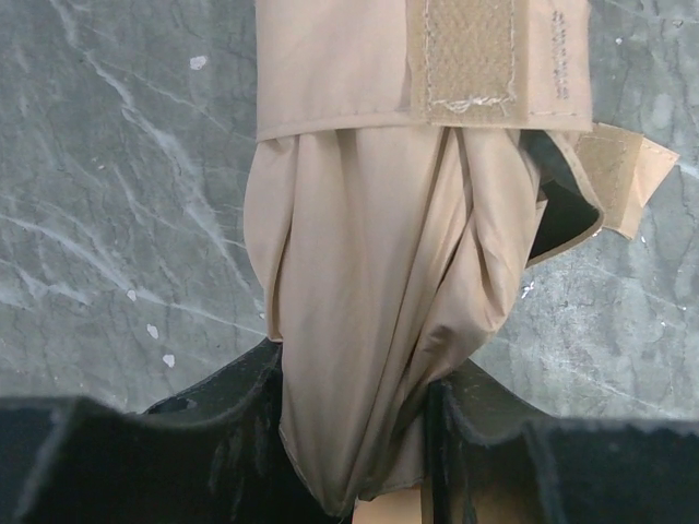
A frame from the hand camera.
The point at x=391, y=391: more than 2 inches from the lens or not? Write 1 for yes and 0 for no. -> 1
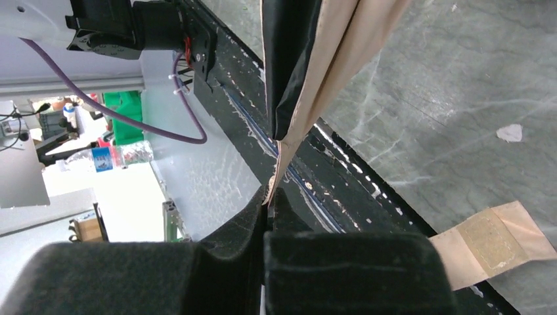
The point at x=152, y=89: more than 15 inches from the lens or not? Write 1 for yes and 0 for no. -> 1
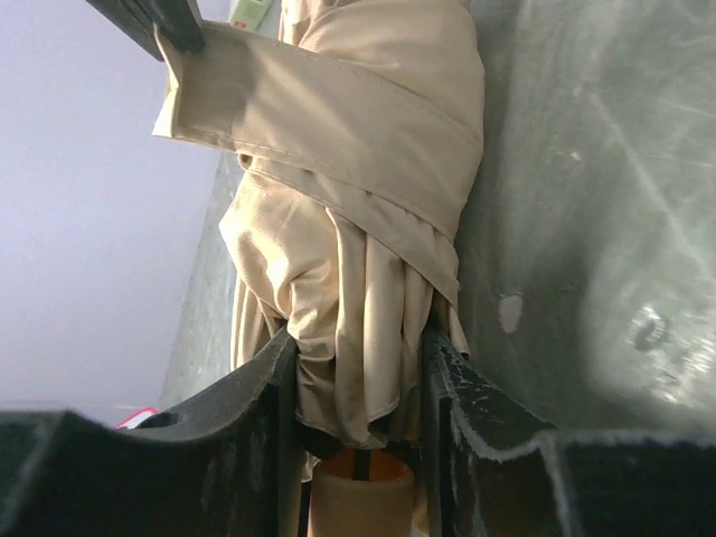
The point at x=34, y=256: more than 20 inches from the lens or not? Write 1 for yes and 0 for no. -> 1
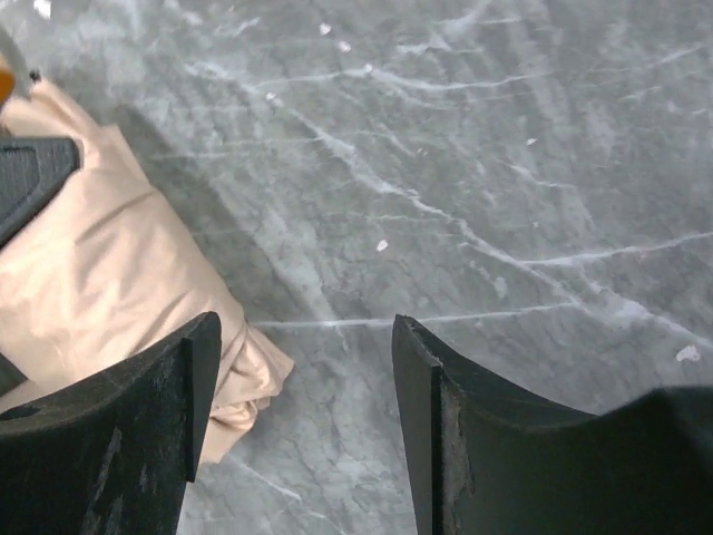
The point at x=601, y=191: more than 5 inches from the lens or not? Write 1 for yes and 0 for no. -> 1
